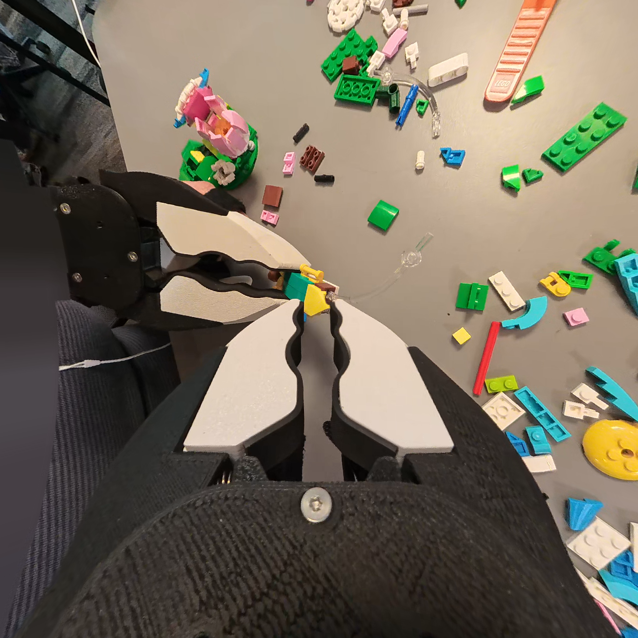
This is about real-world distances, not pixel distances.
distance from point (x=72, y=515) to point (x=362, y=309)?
255 millimeters
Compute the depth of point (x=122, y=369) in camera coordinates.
Maybe 258 millimeters.
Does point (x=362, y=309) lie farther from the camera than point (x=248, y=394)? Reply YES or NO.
YES.
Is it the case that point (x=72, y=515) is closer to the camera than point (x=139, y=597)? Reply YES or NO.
NO.
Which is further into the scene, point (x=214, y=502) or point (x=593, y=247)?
Point (x=593, y=247) is deeper.
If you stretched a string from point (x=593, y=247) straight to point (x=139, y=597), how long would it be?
Best guess: 223 millimeters.
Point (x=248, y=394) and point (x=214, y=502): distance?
Best guess: 29 millimeters.
